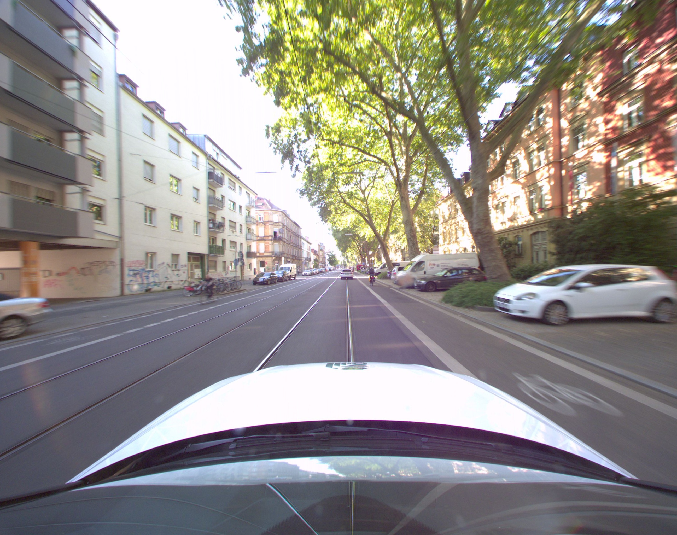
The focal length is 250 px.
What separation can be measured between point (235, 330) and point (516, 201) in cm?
2746

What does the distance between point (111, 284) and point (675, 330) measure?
82.3 ft

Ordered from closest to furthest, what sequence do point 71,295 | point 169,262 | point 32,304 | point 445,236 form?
point 32,304 < point 71,295 < point 169,262 < point 445,236

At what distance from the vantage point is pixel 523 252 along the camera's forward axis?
23364mm

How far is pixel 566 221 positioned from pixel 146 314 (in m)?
23.9

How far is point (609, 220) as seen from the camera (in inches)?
488

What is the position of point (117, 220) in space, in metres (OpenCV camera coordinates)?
(-15.01, -2.99, 16.82)

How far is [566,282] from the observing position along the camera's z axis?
6491mm

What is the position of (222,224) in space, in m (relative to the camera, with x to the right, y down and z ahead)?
(-15.12, -5.07, 31.70)

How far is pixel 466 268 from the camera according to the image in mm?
15910

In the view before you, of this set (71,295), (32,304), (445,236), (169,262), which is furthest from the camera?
(445,236)

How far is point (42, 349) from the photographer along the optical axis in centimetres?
562

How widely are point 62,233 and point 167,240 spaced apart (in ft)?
30.0

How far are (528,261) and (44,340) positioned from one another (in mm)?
29348

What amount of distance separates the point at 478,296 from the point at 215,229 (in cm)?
2908

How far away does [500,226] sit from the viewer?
87.6 feet

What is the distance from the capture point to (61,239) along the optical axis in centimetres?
1345

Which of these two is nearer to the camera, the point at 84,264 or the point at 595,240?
the point at 595,240

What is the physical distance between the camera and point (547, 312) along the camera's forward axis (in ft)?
20.8

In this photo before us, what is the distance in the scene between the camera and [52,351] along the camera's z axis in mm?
5513

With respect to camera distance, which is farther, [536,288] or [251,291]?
[251,291]

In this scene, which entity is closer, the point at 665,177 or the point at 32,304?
the point at 32,304

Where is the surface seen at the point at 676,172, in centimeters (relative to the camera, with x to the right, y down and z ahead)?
(1416, -394, 1075)
